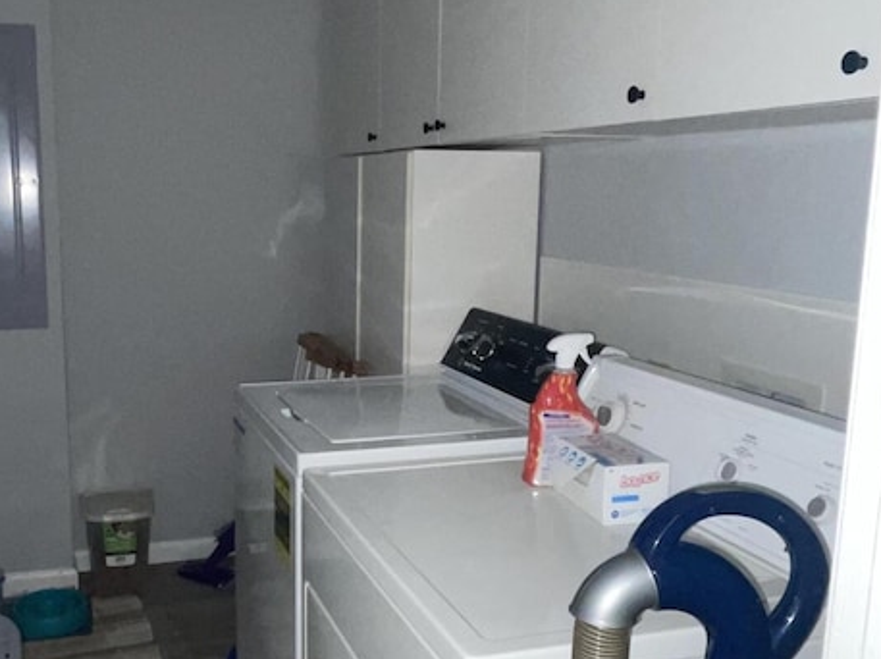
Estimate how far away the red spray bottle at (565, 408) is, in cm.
168.1
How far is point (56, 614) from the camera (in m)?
2.998
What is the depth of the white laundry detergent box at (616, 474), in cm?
149.3
